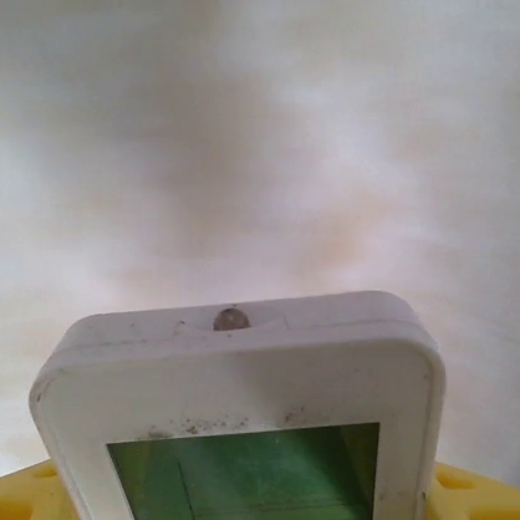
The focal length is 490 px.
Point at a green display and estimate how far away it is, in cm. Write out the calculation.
Pixel: (249, 487)
Edge pixels: (127, 497), (374, 478)
Span in the image = √((374 - 127)² + (497 - 478)²) = 248 px
Real span ≈ 3.6 cm
Depth = focal length × real span / span in the image = 490 × 3.6 / 248 = 7.1 cm
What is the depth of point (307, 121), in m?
0.216
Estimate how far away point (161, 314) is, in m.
0.070
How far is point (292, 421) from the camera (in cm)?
6.4
